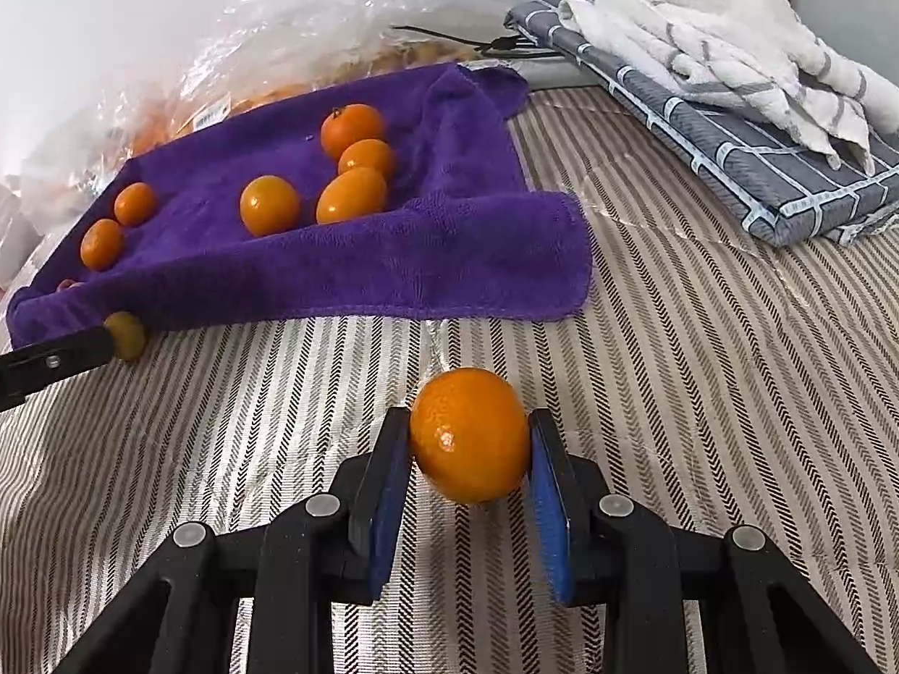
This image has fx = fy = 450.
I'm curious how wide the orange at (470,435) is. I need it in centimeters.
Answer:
roughly 2.9cm
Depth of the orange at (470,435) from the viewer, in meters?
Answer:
roughly 0.101m
